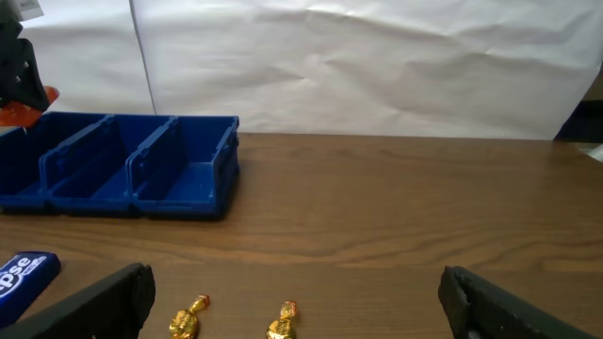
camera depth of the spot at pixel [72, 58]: 54.7 cm
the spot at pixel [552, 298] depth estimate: 29.3 cm
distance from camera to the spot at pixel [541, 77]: 55.7 cm
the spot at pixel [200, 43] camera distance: 53.0 cm
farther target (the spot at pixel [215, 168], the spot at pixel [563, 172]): the spot at pixel [563, 172]
